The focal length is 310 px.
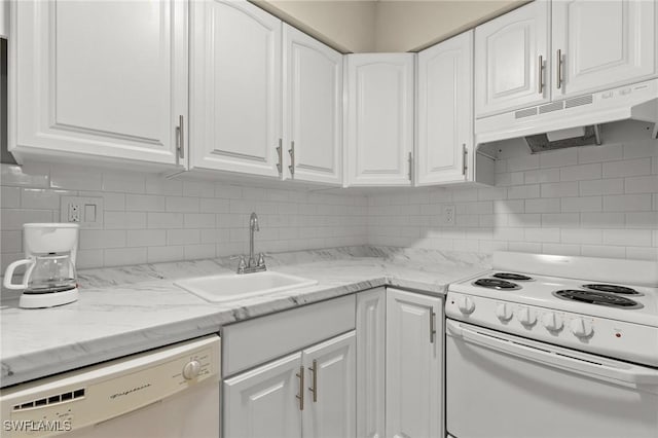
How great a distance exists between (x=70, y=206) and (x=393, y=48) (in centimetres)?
196

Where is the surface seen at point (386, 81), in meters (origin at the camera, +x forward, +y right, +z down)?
(1.89, 0.35, -0.83)

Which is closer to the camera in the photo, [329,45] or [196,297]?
[196,297]

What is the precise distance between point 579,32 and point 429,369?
1632 mm

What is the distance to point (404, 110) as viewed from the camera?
6.20 feet

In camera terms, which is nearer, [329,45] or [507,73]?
[507,73]

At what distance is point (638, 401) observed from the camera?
98 centimetres

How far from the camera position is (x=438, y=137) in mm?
1789

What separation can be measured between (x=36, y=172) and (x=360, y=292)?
1.42 m

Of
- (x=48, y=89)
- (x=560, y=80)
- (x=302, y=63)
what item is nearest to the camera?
(x=48, y=89)

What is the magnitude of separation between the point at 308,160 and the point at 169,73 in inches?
29.6

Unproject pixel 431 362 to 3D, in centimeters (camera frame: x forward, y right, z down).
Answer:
(147, 48, 68)

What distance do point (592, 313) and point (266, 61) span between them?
1.69 m

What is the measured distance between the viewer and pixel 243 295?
1.15 metres

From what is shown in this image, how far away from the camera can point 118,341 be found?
784mm

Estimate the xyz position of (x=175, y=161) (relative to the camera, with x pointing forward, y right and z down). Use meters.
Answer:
(1.25, -0.62, -0.23)

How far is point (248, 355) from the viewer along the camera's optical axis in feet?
3.54

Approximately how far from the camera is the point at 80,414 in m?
0.72

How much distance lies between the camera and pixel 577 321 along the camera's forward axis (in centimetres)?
107

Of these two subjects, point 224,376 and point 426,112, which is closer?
point 224,376

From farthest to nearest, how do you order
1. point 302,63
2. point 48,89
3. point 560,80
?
point 302,63 > point 560,80 > point 48,89

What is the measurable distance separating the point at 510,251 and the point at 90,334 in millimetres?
1954

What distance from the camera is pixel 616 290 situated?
133cm
